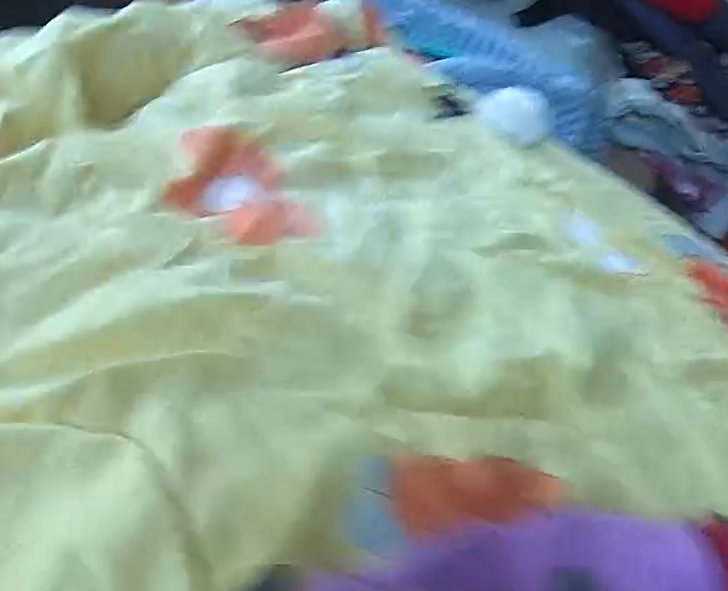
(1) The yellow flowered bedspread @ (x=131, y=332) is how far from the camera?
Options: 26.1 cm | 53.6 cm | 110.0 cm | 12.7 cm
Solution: 26.1 cm
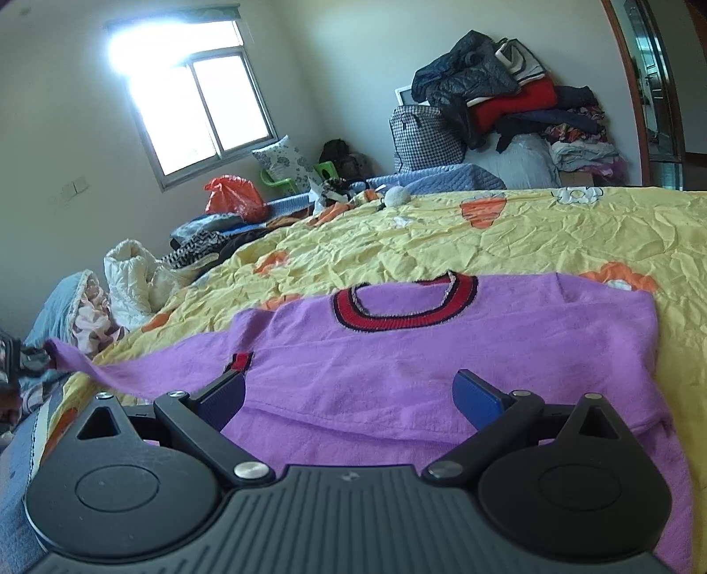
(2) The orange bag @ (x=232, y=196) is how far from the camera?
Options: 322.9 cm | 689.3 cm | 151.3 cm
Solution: 151.3 cm
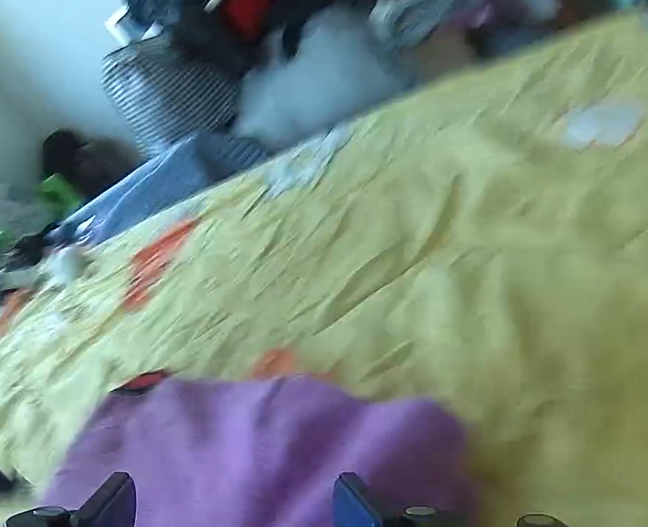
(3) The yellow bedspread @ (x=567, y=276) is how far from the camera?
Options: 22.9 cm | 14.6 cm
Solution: 22.9 cm
